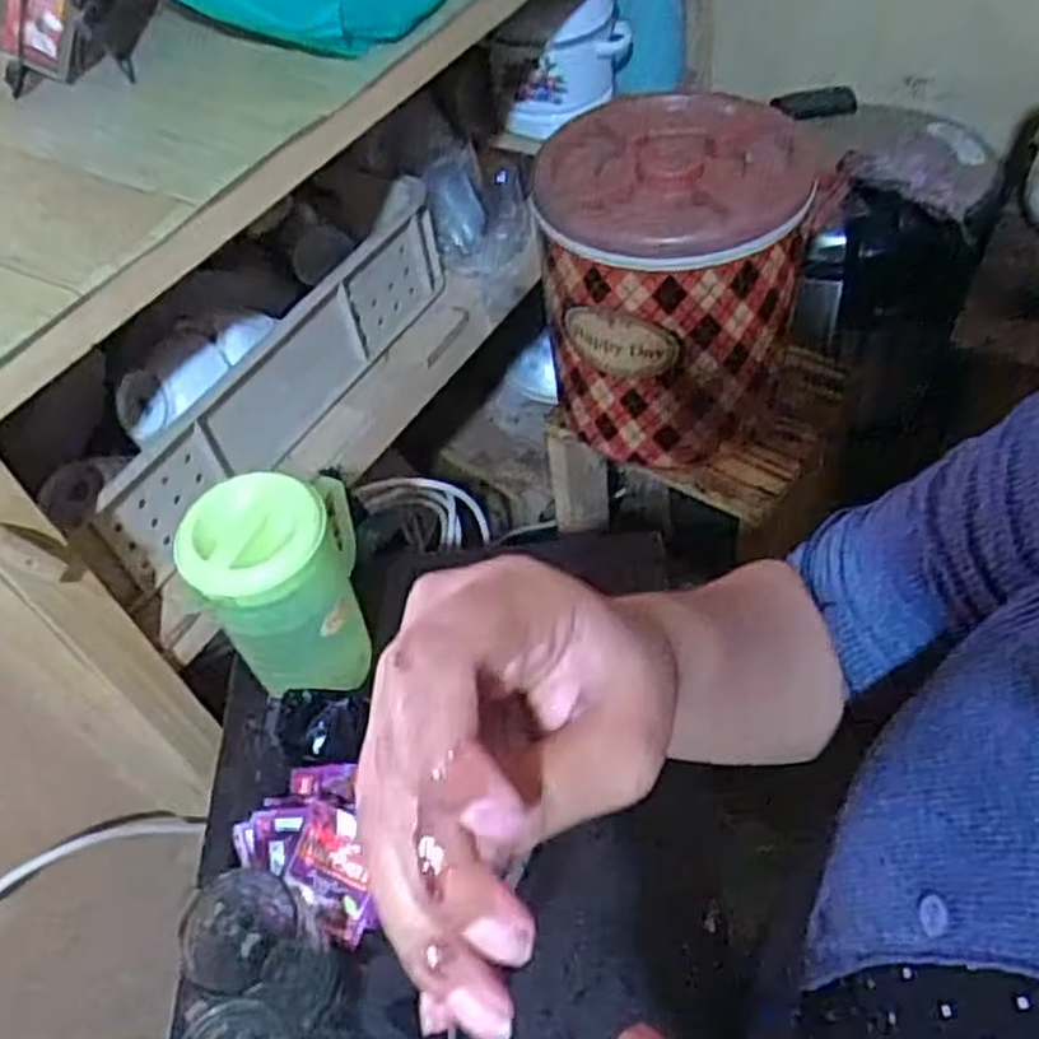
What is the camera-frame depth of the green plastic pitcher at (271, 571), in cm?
73.4
